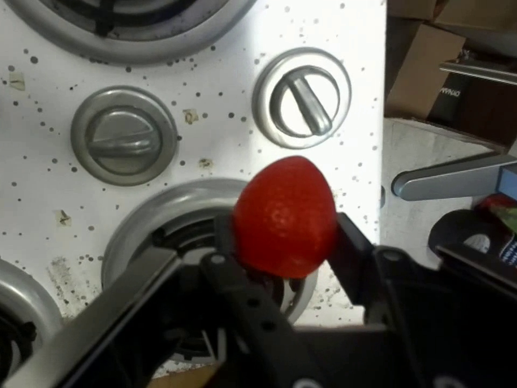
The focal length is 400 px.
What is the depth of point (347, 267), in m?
0.146
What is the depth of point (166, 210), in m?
0.219
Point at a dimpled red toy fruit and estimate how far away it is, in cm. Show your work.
Pixel: (285, 208)
Endpoints: (281, 159), (287, 278)
Size in the image = sqrt((287 - 281)^2 + (278 - 159)^2) = 119 px
Physical size ≈ 4.9 cm
Depth = focal length * physical size / size in the image = 400 * 4.9 / 119 = 16.5 cm
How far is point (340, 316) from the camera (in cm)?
27.1
